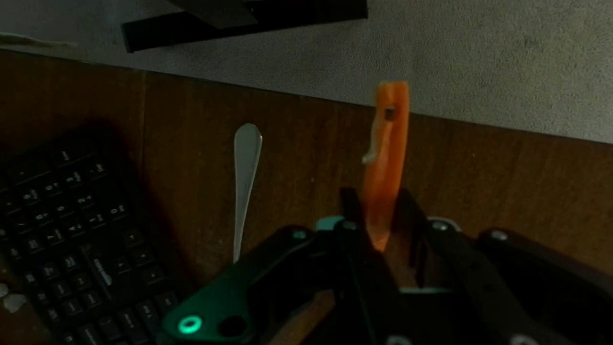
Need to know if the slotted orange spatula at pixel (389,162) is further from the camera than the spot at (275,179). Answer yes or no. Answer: No.
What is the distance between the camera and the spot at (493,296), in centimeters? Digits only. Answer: 8.4
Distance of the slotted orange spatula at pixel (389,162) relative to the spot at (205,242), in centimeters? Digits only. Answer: 22.6
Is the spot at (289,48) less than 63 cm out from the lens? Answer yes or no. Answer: No.
